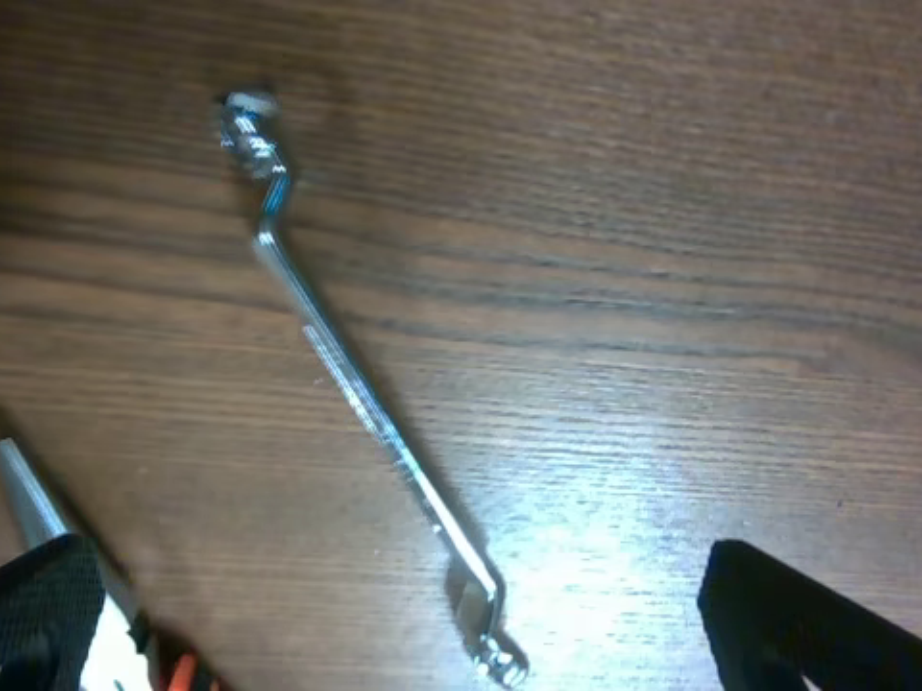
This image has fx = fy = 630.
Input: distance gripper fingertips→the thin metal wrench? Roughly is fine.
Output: 10 centimeters.
